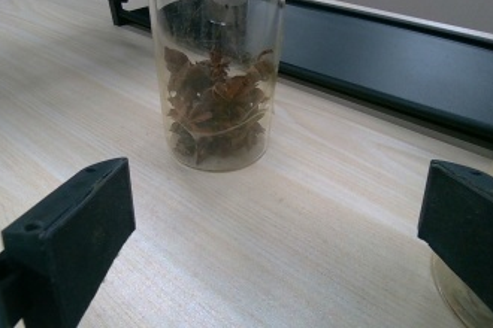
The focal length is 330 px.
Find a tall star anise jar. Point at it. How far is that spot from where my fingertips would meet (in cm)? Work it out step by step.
Where the fingertips would meet: pixel (270, 174), depth ≈ 11.2 cm
Tall star anise jar: pixel (215, 6), depth ≈ 13.6 cm
Ahead = object depth - fingertip depth = 13.6 - 11.2 = 2.4 cm
Right of the fingertips ≈ -2.1 cm
Down from the fingertips ≈ -6.9 cm
Straight-line distance = √(ahead² + right² + down²) = √(2.4² + (-2.1)² + (-6.9)²) = 7.6 cm
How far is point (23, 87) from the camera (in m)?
0.252
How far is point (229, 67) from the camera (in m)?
0.153
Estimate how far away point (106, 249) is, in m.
0.077
